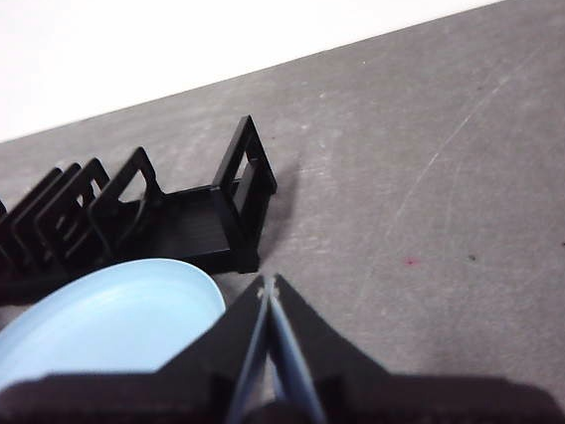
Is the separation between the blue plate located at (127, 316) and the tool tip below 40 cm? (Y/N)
Y
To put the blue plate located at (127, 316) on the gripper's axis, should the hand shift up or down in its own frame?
down
